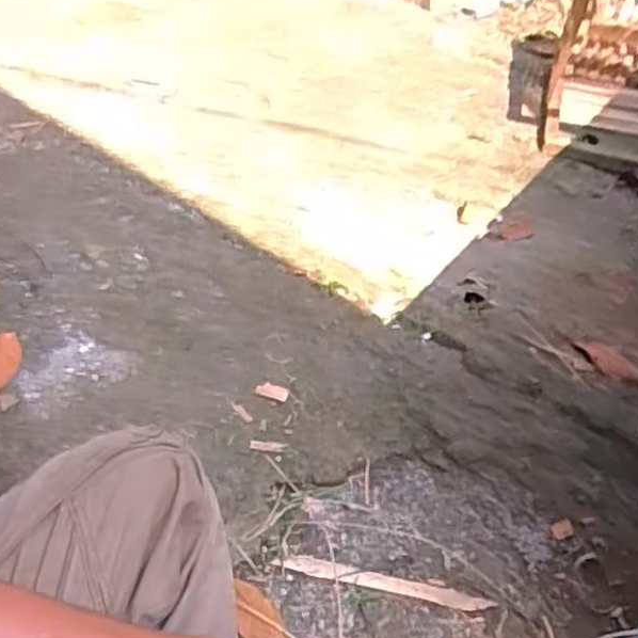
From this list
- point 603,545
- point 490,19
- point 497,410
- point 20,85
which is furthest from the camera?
point 490,19

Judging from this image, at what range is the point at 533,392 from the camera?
1127 mm

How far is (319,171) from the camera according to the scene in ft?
4.874

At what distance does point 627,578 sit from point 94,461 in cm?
73.0

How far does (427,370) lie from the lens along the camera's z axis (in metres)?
1.126

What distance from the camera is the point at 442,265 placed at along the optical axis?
133.6 cm

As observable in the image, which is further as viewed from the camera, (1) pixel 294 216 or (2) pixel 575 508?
(1) pixel 294 216

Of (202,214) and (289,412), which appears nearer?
(289,412)

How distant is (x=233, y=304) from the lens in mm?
1169

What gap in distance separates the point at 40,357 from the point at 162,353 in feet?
0.571

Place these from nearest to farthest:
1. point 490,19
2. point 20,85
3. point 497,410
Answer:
point 497,410 < point 20,85 < point 490,19

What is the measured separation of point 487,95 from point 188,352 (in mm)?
1012

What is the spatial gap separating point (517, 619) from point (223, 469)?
0.392 m

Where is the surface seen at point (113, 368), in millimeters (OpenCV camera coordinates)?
(-293, 71, 1053)

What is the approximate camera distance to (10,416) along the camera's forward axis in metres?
0.968

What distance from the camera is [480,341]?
1180 mm

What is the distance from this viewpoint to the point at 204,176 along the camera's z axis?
1390mm

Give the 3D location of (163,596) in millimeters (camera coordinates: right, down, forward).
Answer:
(-100, 180, 467)

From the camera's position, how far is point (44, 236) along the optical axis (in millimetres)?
1223

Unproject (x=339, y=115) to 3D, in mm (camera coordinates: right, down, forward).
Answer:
(35, -408, 1623)

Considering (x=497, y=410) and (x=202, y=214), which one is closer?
(x=497, y=410)

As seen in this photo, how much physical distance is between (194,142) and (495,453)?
0.824m

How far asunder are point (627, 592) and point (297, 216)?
2.630 ft
